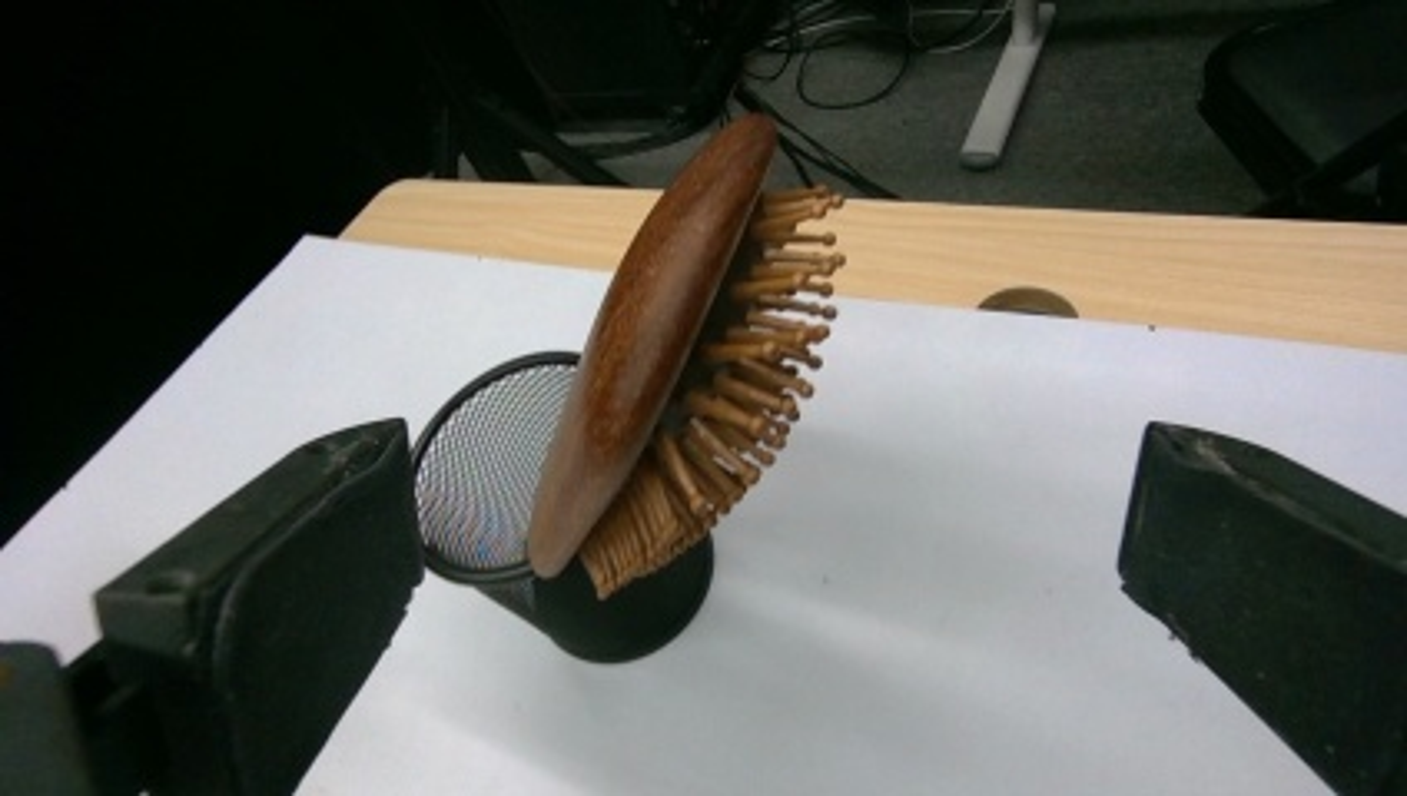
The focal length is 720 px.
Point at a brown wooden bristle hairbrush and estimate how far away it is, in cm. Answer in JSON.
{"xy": [658, 363], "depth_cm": 11.5}
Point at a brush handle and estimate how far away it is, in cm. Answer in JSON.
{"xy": [665, 280], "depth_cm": 11.4}
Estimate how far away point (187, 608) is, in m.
0.053
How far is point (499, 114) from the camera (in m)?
1.511
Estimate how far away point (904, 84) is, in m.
1.564
